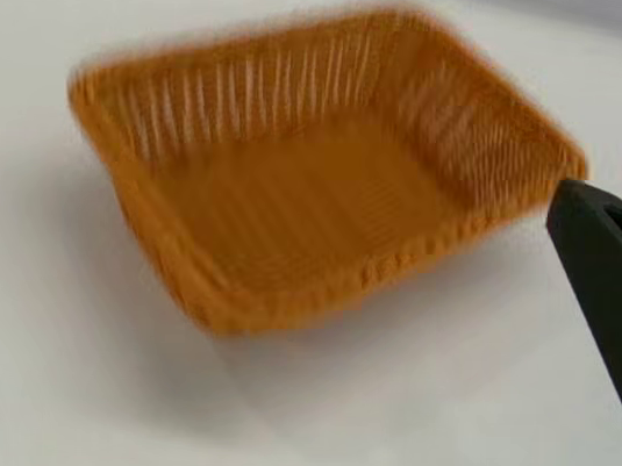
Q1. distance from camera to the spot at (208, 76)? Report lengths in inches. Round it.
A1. 19 inches

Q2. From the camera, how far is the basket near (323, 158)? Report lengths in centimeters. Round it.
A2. 55 centimeters

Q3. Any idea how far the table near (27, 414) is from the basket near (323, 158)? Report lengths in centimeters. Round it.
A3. 28 centimeters

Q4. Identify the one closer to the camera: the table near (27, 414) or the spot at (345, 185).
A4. The table near (27, 414)

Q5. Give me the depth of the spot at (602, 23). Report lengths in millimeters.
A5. 817 millimeters

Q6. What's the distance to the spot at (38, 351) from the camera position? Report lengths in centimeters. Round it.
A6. 39 centimeters

